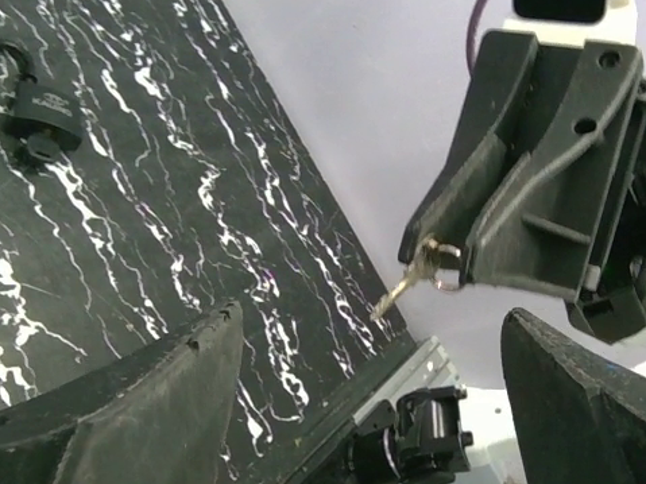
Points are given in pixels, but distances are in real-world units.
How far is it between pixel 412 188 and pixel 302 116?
0.200 m

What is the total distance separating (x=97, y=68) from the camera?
63.7cm

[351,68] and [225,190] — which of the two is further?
[351,68]

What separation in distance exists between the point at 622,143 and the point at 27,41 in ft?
1.837

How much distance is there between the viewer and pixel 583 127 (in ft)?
0.670

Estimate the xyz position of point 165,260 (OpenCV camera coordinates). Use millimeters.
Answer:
(-151, 18, 581)

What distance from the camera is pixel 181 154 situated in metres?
0.669

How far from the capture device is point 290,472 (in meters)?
0.573

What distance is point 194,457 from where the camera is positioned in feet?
0.371

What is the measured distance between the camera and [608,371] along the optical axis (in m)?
0.094

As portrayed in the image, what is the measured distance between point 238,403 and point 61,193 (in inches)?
9.77

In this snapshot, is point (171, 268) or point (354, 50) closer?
point (171, 268)

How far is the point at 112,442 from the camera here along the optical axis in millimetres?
80

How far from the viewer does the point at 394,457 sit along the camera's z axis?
583 mm

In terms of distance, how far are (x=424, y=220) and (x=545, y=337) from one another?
0.238ft

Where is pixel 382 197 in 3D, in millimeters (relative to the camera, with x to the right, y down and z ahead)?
(90, -66, 859)

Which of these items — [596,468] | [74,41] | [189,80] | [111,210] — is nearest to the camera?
[596,468]

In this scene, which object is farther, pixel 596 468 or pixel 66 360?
pixel 66 360

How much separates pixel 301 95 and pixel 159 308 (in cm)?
45.5

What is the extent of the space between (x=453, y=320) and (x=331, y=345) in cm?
23.7

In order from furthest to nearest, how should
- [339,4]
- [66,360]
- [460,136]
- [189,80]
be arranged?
[339,4] > [189,80] > [66,360] > [460,136]

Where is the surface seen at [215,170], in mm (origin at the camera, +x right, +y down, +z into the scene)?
(-124, -83, 698)

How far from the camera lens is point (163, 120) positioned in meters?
0.675
